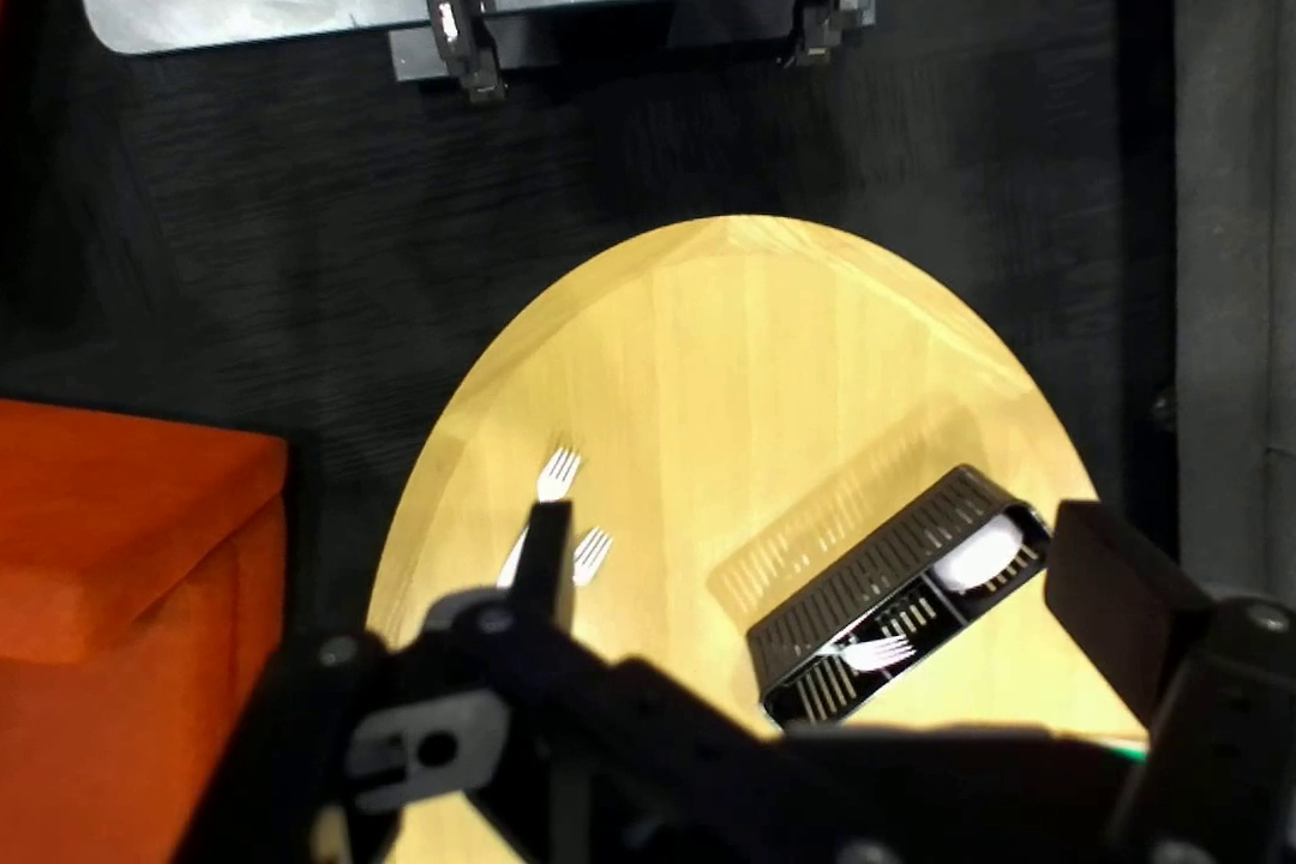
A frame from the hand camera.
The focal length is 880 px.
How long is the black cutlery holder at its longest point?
about 274 mm
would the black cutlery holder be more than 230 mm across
no
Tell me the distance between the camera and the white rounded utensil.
about 704 mm
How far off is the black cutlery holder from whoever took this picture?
about 722 mm
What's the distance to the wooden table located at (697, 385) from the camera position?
about 746 mm
